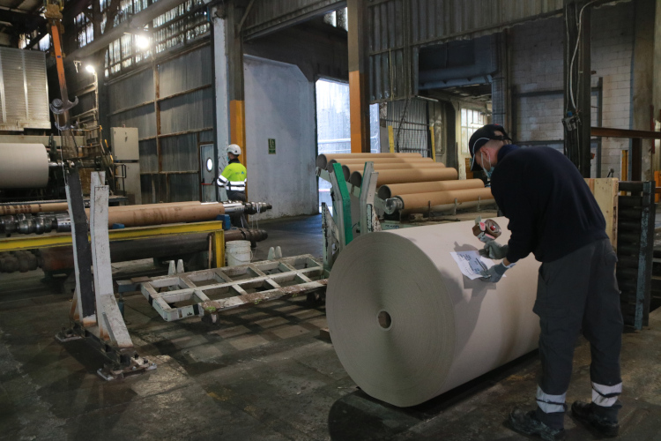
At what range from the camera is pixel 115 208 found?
5.60 metres

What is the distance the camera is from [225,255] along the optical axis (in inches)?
243

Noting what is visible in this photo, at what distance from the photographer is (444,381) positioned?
2.52 meters

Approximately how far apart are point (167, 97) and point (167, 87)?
0.98ft

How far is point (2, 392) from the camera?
3.14 metres

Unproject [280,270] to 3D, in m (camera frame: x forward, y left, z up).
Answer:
(5.29, 0.52, -0.52)

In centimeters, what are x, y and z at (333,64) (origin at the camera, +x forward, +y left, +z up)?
(1509, -9, 468)

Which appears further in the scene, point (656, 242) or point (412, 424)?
point (656, 242)

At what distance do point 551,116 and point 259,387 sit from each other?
11.3m

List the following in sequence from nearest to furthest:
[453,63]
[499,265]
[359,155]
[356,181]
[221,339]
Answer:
[499,265]
[221,339]
[356,181]
[359,155]
[453,63]

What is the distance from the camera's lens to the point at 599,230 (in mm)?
2383

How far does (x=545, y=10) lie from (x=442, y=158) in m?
10.7

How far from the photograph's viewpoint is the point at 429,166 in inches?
249

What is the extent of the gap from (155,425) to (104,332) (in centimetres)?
127

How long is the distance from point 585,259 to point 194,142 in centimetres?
1302

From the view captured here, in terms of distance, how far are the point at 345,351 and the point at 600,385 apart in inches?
53.5

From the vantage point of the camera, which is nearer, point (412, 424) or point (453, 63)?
point (412, 424)

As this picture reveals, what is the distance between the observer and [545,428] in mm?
2402

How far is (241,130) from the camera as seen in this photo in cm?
1248

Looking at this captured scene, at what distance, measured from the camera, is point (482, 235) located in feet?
8.71

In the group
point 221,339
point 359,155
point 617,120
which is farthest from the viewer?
point 617,120

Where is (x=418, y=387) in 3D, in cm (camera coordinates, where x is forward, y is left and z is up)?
(265, -46, -88)

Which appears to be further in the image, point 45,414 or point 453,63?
point 453,63
